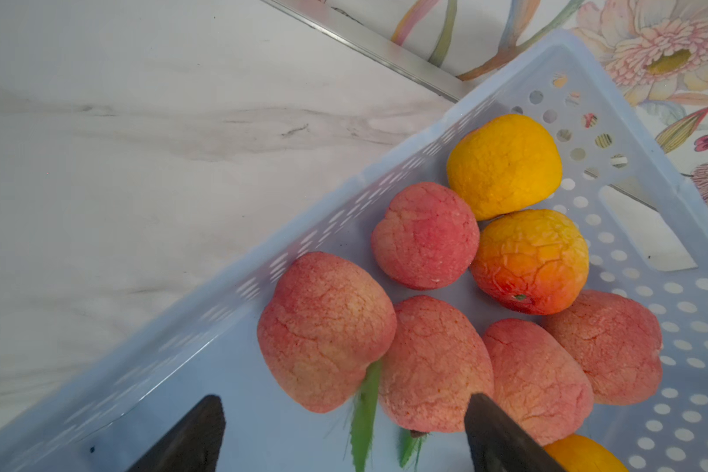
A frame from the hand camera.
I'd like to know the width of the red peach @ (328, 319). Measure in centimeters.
5.0cm
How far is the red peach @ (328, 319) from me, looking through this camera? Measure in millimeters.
118mm
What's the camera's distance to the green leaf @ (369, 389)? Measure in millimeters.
129mm
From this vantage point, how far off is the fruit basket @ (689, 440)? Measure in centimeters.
18.6cm
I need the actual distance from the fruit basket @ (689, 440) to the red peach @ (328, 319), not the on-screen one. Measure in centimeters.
25.0cm
